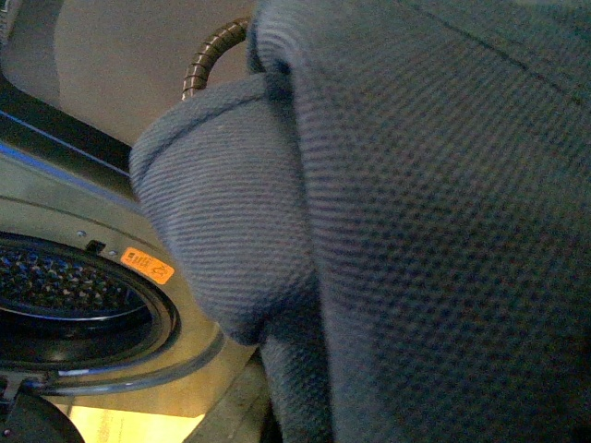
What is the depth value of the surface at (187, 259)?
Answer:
6.3 centimetres
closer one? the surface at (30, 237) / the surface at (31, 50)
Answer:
the surface at (31, 50)
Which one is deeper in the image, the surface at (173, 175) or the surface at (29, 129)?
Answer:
the surface at (29, 129)
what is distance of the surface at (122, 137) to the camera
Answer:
27.7 centimetres
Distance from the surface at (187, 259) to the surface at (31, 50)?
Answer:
24.1 centimetres
